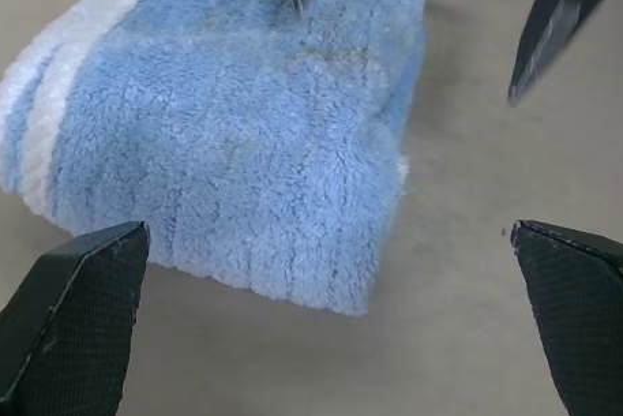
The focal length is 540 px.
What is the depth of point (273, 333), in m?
0.157
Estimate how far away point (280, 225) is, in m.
0.140
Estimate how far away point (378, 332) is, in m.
0.163
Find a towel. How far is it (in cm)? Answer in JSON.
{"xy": [209, 113], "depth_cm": 14.8}
